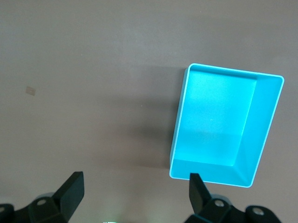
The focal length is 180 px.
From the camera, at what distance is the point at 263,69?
530 millimetres

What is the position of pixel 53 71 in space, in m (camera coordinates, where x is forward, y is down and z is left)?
(0.545, -0.126, 0.293)

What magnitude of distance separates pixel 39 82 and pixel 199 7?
0.523 meters

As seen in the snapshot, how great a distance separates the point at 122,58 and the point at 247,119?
42.9cm

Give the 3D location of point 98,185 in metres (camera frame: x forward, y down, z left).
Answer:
(0.637, 0.263, 0.182)

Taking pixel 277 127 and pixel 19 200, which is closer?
pixel 277 127

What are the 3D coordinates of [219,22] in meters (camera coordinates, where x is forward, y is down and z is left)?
(0.504, -0.252, -0.194)

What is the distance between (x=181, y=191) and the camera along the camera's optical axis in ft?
2.082

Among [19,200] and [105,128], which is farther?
[19,200]

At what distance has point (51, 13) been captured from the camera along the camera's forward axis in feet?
1.663

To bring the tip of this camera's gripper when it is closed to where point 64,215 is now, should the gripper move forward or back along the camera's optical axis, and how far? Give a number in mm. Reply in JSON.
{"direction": "back", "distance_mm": 48}

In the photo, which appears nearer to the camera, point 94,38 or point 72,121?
point 94,38

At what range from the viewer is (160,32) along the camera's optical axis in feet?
1.681

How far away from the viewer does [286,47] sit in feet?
1.689

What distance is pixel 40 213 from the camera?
0.097m

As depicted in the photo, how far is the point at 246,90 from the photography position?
54.4 centimetres

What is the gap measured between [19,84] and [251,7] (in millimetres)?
720

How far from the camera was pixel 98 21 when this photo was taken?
0.509 m

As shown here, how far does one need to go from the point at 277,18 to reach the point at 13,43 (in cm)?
76.2

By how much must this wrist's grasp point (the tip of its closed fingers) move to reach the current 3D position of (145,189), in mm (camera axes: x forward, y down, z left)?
(472, 214, 6)

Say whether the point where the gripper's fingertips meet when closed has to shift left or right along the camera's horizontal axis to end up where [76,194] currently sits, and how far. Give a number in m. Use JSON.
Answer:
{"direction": "left", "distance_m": 0.045}

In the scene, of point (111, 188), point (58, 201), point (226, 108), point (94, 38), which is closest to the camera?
point (58, 201)

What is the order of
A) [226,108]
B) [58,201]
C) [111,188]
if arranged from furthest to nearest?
[111,188] → [226,108] → [58,201]

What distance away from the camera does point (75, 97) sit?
1.847ft

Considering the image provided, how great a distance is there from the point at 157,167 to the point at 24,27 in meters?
0.589

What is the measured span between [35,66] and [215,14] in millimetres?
551

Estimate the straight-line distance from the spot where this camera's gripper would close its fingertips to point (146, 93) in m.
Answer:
0.408
